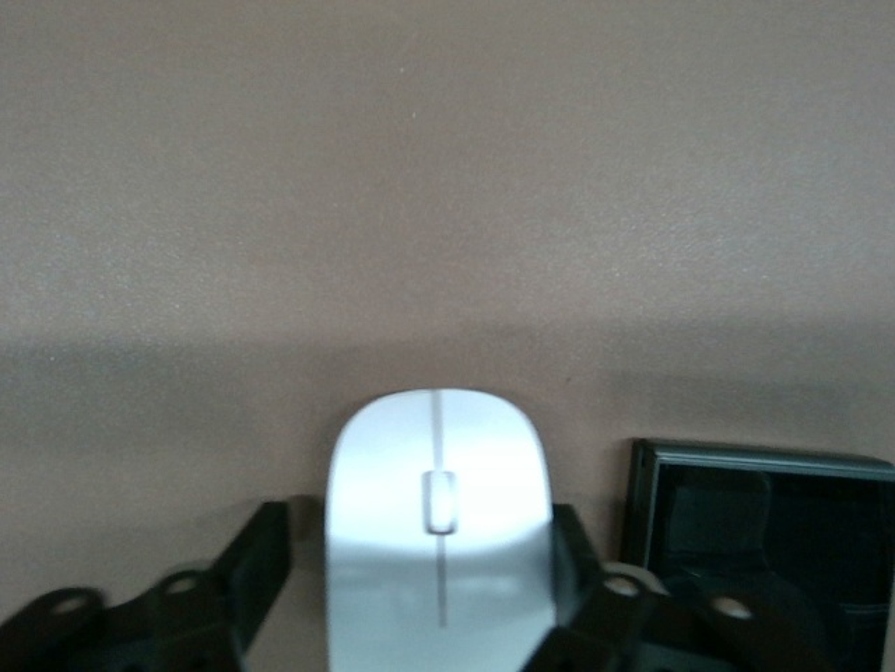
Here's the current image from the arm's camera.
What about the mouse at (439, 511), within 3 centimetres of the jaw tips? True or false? False.
